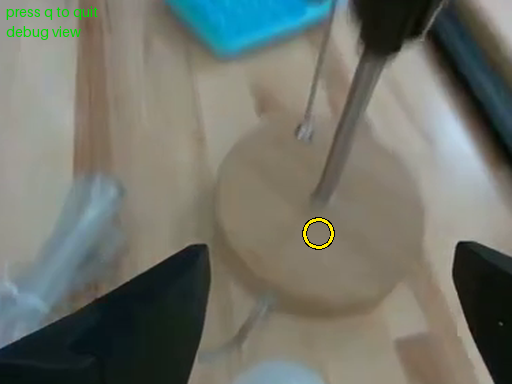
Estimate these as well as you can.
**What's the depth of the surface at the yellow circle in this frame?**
27.9 centimeters

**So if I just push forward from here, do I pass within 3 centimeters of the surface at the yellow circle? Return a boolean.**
false

